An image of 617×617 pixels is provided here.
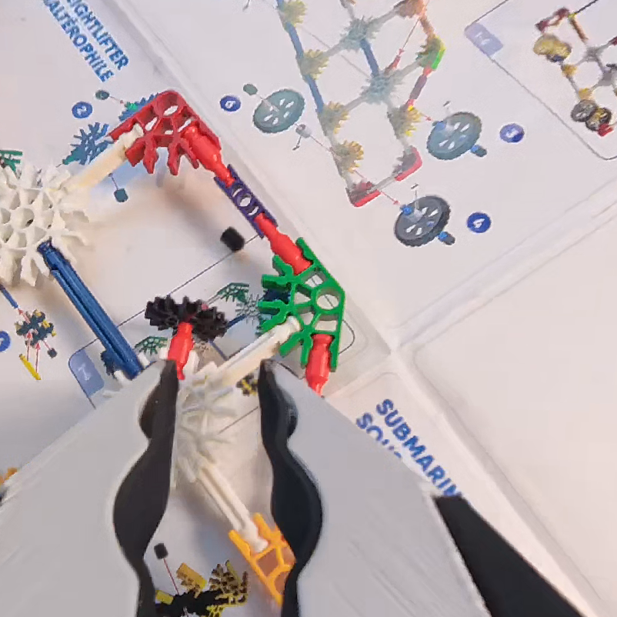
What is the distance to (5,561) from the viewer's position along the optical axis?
7.2 centimetres

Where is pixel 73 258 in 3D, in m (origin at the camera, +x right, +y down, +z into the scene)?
(-0.072, -0.013, 0.186)

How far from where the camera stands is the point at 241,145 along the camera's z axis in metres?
0.210

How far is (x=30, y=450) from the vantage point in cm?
16.4

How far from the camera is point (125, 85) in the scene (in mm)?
218

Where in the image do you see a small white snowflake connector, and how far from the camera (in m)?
(208, 416), 0.163 m

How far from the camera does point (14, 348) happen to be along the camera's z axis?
0.581 feet

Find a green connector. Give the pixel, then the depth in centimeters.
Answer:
[308,305], 17.2 centimeters

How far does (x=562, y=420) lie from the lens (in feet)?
0.578

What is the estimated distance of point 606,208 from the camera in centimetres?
20.4

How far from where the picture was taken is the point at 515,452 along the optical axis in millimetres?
172
